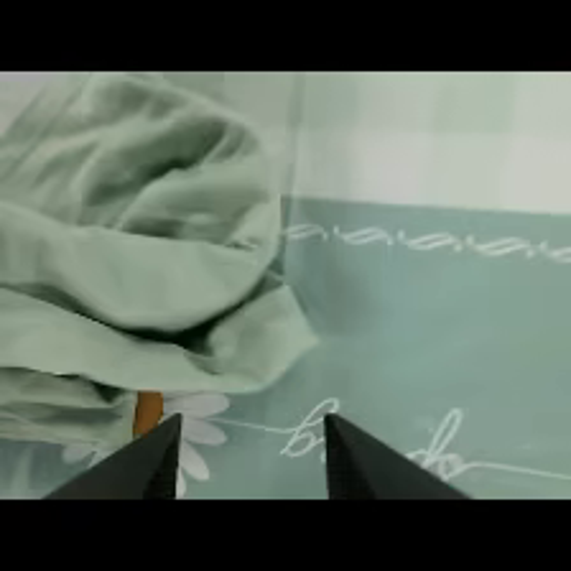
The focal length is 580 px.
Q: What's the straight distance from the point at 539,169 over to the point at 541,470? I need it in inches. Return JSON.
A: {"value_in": 6.0}
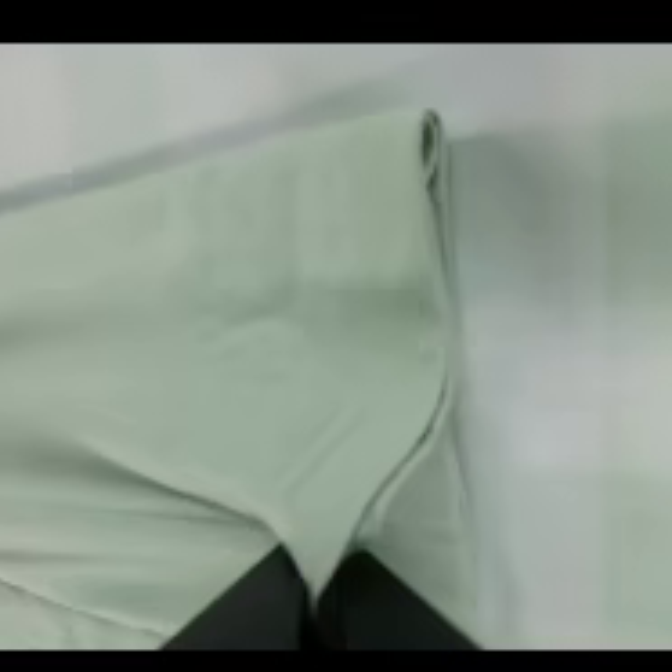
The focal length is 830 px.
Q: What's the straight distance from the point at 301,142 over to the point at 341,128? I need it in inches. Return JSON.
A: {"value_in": 0.4}
